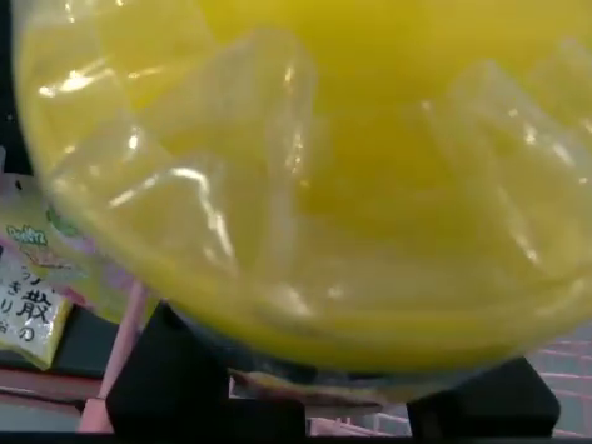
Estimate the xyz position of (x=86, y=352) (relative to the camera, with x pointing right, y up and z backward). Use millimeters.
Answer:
(-221, -137, -421)

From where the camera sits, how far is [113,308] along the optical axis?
36.6 cm

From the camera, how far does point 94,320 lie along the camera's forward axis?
435 millimetres

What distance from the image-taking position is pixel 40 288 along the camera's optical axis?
440mm

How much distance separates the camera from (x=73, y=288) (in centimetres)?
35.6

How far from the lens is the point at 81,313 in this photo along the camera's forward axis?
0.441 meters

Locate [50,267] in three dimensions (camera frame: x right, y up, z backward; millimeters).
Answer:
(-212, -39, -343)

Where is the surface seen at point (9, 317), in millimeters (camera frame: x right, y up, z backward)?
(-317, -105, -435)

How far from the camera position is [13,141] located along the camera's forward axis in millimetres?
539

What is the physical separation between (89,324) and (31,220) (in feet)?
0.593

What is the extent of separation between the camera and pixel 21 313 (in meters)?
0.433

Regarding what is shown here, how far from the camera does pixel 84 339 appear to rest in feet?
1.401

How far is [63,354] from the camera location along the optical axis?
1.395 feet
